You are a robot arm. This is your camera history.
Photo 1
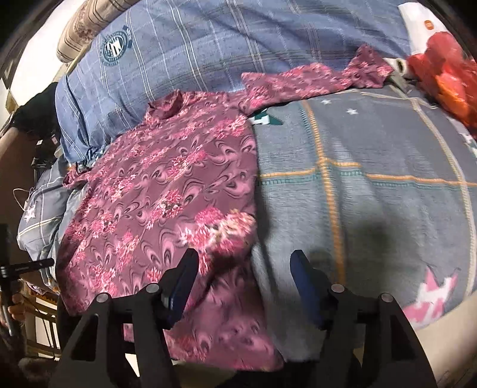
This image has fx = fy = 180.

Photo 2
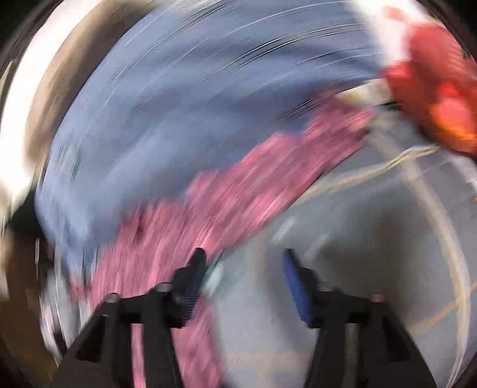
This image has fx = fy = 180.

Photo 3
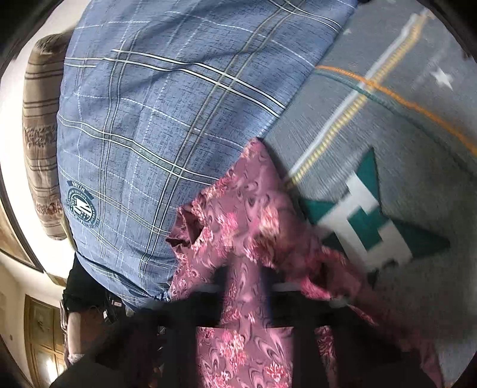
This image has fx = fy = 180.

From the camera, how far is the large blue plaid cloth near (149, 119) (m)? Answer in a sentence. From the viewpoint of this photo, the large blue plaid cloth near (149, 119) is 0.219 meters away.
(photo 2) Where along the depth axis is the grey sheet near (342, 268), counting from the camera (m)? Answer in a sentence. Seen from the camera, the grey sheet near (342, 268) lies at a depth of 0.146 meters.
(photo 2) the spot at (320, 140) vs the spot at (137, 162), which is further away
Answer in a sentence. Of the spot at (320, 140) and the spot at (137, 162), the one sitting further away is the spot at (137, 162).
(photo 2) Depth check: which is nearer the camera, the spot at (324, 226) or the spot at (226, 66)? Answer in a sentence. Depth-wise, of the spot at (324, 226) and the spot at (226, 66), the nearer is the spot at (324, 226).
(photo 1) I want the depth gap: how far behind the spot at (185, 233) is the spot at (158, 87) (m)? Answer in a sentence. Behind the spot at (185, 233), at a greater camera distance, sits the spot at (158, 87), by 0.238 meters.
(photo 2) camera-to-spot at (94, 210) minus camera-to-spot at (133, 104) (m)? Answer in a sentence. Taking the spot at (133, 104) as the reference, the spot at (94, 210) is farther away by 0.126 meters.
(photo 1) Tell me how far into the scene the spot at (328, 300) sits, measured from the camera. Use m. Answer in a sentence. Along the camera's viewing axis, the spot at (328, 300) is 0.067 meters out.
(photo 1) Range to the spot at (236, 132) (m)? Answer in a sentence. The depth of the spot at (236, 132) is 0.218 meters.
